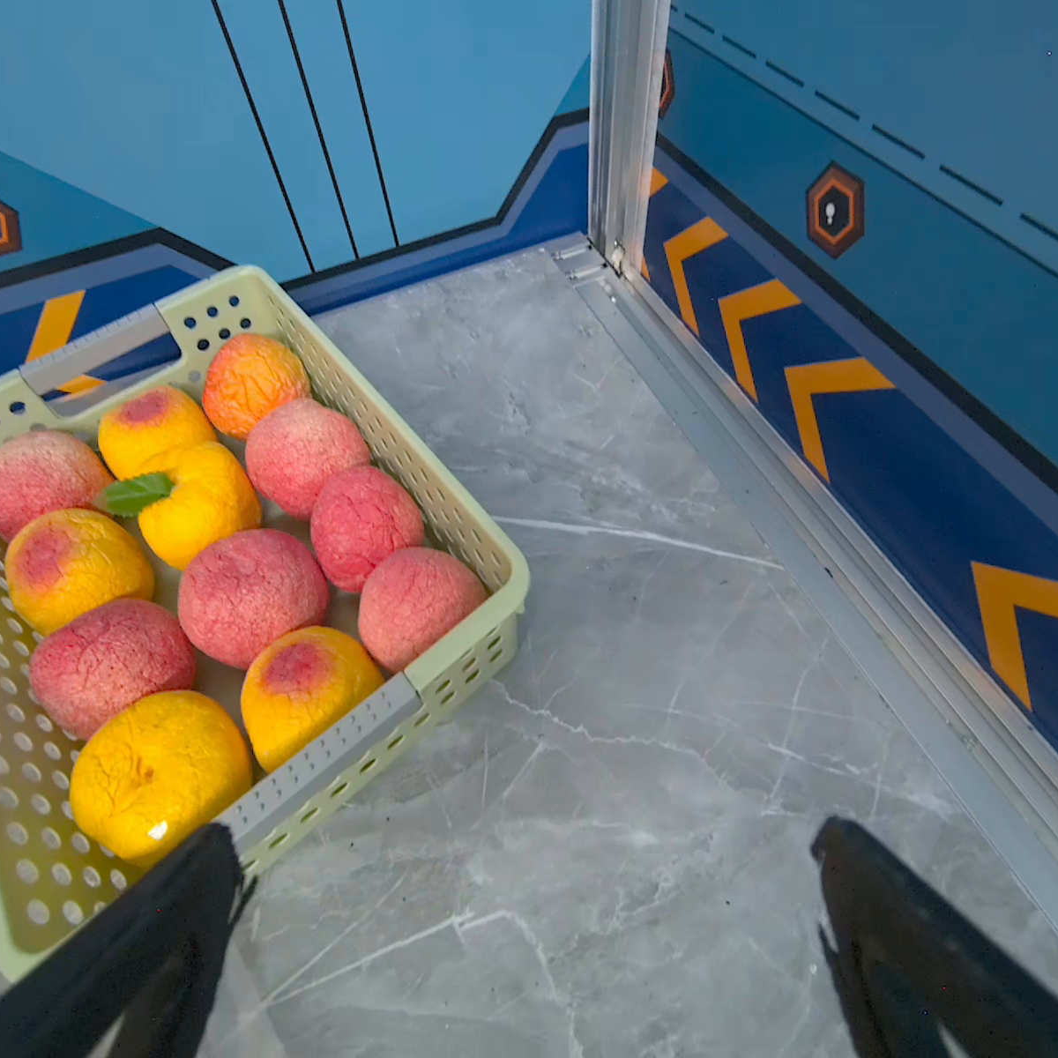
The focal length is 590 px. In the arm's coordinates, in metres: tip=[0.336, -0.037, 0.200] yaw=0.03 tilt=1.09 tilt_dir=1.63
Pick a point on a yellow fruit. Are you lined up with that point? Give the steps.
Yellow fruit: at (165, 762)
Going straight down, the gripper lands at: (560, 933)
Offset right in the image ≈ -0.155 m
Offset up in the image ≈ 0.050 m
Image right, in the arm's axes = (cos(yaw), sin(yaw)) = (cos(0.03), sin(0.03)) = (1.000, 0.030)
Image up, in the arm's axes = (-sin(yaw), cos(yaw)) = (-0.030, 1.000)
Move = offset right · image right + offset up · image up = -0.155 · (1.000, 0.030) + 0.050 · (-0.030, 1.000) = (-0.157, 0.045) m
Goal = tip + move = (0.336, -0.037) + (-0.157, 0.045) = (0.179, 0.008) m
Length of the move = √((-0.157)² + 0.045²) = 0.163 m
Lined up (within 0.02 m)? 0.163 ≥ 0.02, so no
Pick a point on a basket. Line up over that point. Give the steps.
Basket: at (53, 875)
Going straight down, the gripper lands at: (560, 933)
Offset right in the image ≈ -0.181 m
Offset up in the image ≈ 0.012 m
Image right, in the arm's axes = (cos(yaw), sin(yaw)) = (cos(0.03), sin(0.03)) = (1.000, 0.030)
Image up, in the arm's axes = (-sin(yaw), cos(yaw)) = (-0.030, 1.000)
Move = offset right · image right + offset up · image up = -0.181 · (1.000, 0.030) + 0.012 · (-0.030, 1.000) = (-0.181, 0.007) m
Goal = tip + move = (0.336, -0.037) + (-0.181, 0.007) = (0.155, -0.030) m
Length of the move = √((-0.181)² + 0.007²) = 0.181 m
Already lined up (within 0.02 m)? 0.181 ≥ 0.02, so no
